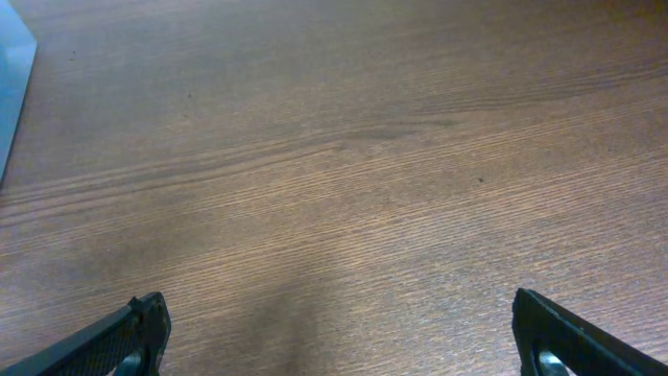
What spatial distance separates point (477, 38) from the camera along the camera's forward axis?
352 mm

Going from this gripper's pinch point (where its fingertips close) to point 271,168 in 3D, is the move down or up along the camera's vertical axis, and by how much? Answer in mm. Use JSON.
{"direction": "up", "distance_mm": 49}

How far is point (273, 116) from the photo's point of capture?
0.29 metres

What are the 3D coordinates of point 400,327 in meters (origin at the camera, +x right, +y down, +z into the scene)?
(0.040, 0.081, 0.194)

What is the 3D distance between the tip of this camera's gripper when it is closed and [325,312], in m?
0.11

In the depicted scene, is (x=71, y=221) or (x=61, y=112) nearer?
(x=71, y=221)

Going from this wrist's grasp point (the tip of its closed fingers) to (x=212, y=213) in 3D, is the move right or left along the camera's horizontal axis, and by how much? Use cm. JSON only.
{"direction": "left", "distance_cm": 8.4}

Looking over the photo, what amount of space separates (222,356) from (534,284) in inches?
7.42

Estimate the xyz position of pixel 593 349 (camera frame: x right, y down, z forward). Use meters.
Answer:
(0.047, 0.029, 0.060)

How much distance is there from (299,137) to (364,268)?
12.3 centimetres

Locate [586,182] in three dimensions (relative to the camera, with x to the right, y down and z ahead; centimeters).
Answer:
(18.6, -0.3, 24.5)

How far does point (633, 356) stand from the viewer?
57 millimetres

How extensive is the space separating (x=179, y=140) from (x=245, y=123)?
0.06 metres

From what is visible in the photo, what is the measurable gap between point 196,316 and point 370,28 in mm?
325

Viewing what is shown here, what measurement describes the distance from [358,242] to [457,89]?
179mm

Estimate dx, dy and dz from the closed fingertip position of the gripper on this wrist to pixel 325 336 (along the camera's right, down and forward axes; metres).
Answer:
(-0.003, 0.051, 0.097)

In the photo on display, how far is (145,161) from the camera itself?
271mm

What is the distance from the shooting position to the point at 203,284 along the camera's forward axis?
0.695ft

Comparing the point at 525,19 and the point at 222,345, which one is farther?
the point at 525,19

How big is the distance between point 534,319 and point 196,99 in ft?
1.02

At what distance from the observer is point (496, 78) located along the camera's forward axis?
31.3 cm

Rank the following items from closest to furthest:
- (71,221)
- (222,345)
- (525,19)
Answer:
(222,345) < (71,221) < (525,19)

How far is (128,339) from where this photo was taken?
0.08 m

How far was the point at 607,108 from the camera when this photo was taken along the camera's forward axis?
28.7 centimetres

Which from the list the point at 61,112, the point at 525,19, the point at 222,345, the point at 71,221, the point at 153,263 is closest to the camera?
the point at 222,345

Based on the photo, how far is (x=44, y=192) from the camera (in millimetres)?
257

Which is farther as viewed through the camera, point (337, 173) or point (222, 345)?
point (337, 173)
